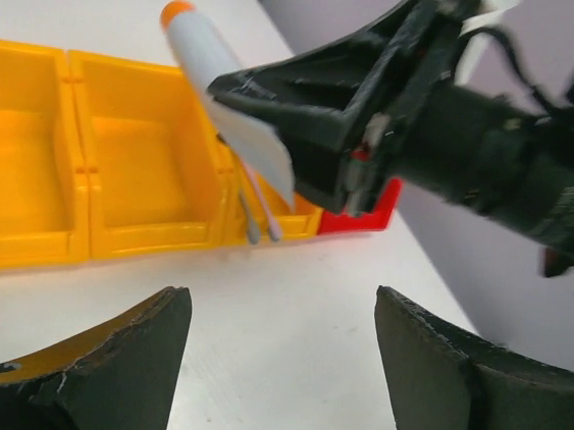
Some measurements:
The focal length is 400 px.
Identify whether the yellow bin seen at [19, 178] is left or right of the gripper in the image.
Left
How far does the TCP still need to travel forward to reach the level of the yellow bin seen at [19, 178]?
About 19.0 cm
